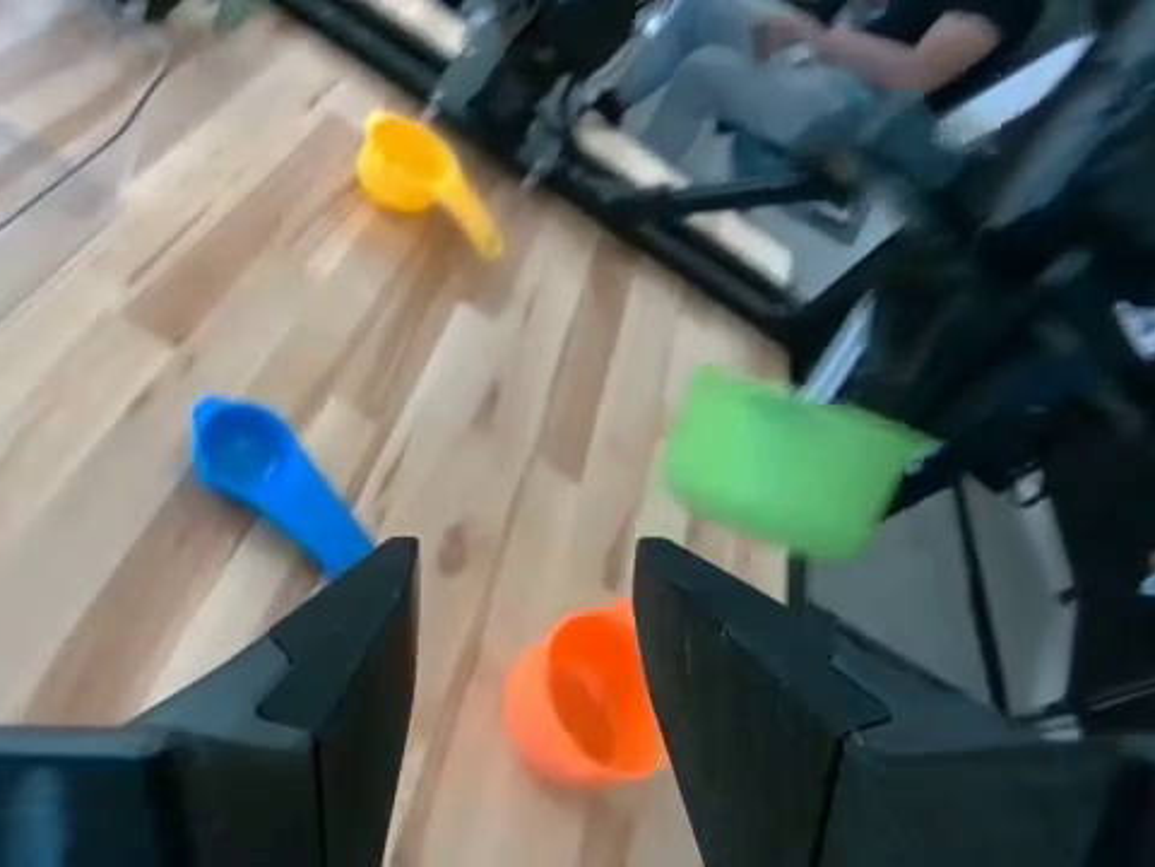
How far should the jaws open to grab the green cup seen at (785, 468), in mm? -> Approx. 46mm.
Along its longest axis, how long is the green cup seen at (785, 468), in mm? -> Approx. 72mm.
